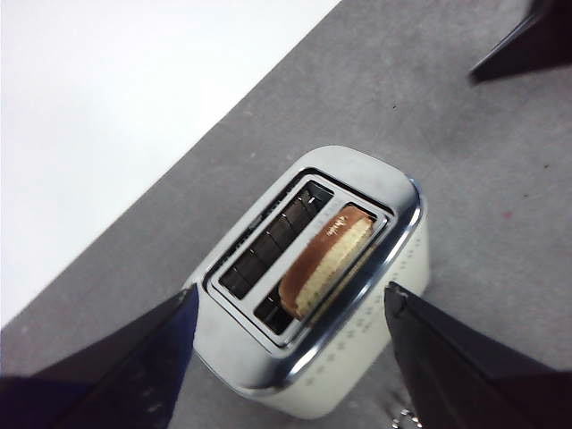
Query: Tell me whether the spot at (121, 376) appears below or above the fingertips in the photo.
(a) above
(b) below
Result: (b) below
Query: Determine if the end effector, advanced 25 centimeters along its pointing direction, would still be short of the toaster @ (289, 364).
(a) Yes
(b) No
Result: (b) No
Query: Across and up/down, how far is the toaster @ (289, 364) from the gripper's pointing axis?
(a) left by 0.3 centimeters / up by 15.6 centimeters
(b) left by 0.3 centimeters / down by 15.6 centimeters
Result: (b) left by 0.3 centimeters / down by 15.6 centimeters
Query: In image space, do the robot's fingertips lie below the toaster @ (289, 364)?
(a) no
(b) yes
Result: (a) no
